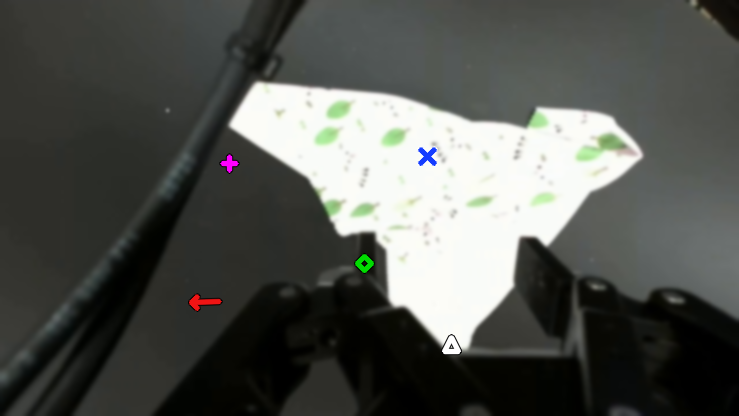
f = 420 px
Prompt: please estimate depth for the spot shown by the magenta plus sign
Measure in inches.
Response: Roughly 13.1 in.

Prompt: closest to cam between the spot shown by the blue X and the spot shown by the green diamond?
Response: The spot shown by the green diamond.

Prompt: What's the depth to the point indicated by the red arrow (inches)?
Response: Roughly 13.8 in.

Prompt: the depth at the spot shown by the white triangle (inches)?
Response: Roughly 13.6 in.

